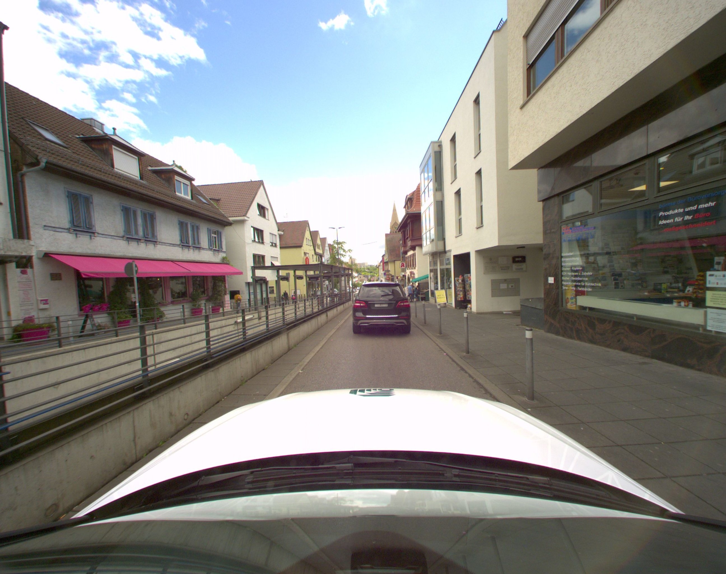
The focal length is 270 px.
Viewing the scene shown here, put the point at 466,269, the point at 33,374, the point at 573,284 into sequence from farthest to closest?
the point at 466,269 → the point at 573,284 → the point at 33,374

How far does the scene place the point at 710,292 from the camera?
3790 mm

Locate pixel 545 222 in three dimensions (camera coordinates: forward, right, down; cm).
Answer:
(721, 470, -166)

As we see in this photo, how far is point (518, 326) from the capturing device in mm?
8601

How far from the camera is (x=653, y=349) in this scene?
457 cm

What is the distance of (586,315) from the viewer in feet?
19.7

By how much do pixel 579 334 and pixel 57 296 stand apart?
17.4 metres

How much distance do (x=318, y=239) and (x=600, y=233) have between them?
56.1 m

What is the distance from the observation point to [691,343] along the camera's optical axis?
402 centimetres

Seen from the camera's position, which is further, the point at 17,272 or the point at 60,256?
the point at 60,256

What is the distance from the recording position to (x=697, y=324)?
406cm

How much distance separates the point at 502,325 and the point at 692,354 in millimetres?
4954

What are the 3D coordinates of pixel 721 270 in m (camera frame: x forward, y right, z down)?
(3.67, 4.77, -0.20)

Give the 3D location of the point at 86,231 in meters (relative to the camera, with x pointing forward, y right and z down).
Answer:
(11.61, -12.04, -2.28)

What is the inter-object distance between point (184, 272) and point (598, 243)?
18.5m

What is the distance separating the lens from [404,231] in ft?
117

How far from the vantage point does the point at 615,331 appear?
5267mm

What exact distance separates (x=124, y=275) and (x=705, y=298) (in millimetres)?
17342

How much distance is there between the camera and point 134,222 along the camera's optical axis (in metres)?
14.1

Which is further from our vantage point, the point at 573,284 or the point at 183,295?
the point at 183,295

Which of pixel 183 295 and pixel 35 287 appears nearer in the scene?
pixel 35 287

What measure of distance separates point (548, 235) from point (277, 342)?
7.29m

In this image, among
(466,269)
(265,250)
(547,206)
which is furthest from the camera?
(265,250)
